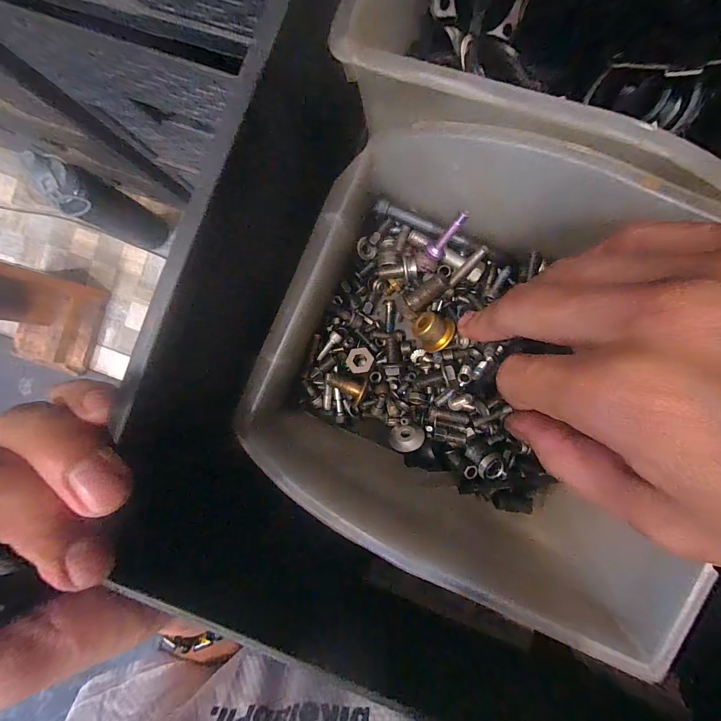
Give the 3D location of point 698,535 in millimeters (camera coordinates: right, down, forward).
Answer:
(94, 49, 96)

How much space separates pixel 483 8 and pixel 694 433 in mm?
220

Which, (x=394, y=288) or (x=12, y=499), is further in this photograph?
(x=394, y=288)

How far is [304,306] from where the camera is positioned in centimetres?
16.9

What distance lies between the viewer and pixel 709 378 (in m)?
0.08

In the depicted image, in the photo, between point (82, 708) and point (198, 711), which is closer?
point (198, 711)

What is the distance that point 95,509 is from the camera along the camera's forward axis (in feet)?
0.34

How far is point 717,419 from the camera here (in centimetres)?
7.8

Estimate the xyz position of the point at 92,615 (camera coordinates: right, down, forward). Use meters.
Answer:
(-0.093, 0.088, 0.119)

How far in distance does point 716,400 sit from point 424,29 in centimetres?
22.0

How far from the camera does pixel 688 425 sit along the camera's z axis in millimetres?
81

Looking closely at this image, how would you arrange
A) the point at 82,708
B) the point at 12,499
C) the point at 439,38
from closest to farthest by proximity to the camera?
the point at 12,499 < the point at 439,38 < the point at 82,708

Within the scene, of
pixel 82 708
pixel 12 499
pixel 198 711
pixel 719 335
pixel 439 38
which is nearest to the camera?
pixel 719 335

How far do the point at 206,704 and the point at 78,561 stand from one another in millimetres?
196

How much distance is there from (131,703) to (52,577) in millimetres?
258

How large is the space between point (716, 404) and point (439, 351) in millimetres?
137

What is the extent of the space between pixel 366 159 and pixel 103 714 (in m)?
0.42

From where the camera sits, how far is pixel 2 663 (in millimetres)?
103

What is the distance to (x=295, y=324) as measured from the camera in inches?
6.68

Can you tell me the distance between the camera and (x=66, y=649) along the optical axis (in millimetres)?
113

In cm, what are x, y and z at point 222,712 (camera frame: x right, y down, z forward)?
(-8.7, 22.2, 21.7)

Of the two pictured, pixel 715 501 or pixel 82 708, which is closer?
pixel 715 501

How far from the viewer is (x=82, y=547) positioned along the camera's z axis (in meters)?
0.11
